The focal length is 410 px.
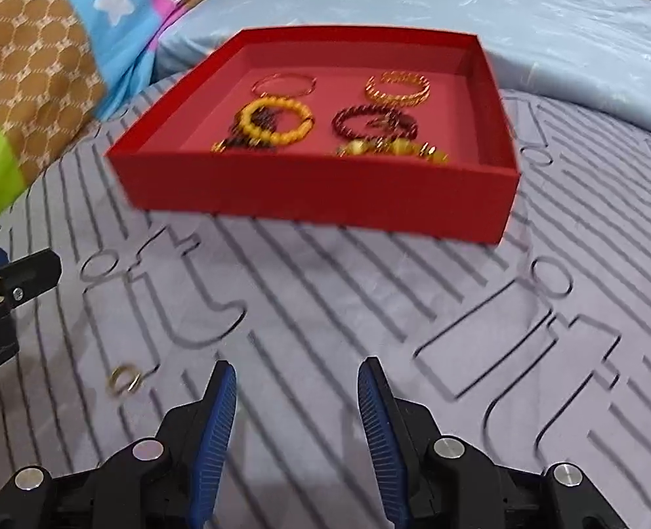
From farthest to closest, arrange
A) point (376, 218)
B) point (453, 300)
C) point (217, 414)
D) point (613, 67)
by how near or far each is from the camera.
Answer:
point (613, 67) > point (376, 218) > point (453, 300) > point (217, 414)

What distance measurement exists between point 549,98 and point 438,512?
395 millimetres

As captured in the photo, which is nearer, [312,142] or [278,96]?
[312,142]

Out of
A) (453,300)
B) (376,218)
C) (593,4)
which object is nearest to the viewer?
(453,300)

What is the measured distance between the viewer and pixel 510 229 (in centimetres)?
22.2

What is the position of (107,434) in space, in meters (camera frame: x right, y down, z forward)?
(-0.101, 0.080, 0.158)

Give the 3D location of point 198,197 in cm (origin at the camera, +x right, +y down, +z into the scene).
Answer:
(-7.7, -4.1, 23.8)

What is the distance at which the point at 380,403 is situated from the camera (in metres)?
0.097

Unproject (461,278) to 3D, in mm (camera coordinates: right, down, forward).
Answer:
(70, 7, 202)

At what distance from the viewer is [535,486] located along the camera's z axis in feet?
0.230

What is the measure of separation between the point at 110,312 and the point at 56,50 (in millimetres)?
308

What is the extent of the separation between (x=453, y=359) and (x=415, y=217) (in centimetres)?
7.8

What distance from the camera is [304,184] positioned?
21.1 cm

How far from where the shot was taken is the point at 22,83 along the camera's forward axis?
0.290 m

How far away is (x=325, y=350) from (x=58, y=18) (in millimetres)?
426

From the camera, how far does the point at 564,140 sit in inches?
11.17

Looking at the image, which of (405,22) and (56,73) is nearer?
(56,73)

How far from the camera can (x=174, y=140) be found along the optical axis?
29.7cm

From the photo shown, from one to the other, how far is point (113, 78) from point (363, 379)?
452 mm

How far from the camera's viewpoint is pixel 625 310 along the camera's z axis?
0.178 m

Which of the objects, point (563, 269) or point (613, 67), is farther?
point (613, 67)

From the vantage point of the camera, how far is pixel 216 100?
1.149 ft

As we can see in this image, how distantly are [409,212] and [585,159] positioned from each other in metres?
0.180
